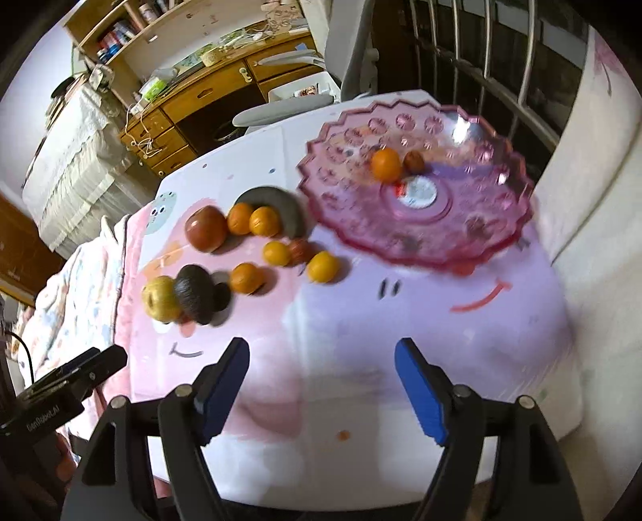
Find which of the spot at pixel column 431, row 168 and the spot at pixel column 409, row 280 lies farther from the camera. -> The spot at pixel column 431, row 168.
How far back from the lens is the spot at pixel column 505, row 286? Give it in millimetres. -> 222 mm.
In this image, which is closer: the spot at pixel column 250, row 278 or the spot at pixel column 444, row 347? -> The spot at pixel column 444, row 347.
Depth to the spot at pixel column 375, row 237, please. Give it in millimetres. -> 231 mm.
How far is the spot at pixel column 310, row 230 from where the picture was taken? Give it in millimetres. -> 314 mm.
For the log: distance between the spot at pixel column 250, row 278 and the spot at pixel column 409, row 280? Give it in millimetres. -> 179 mm.
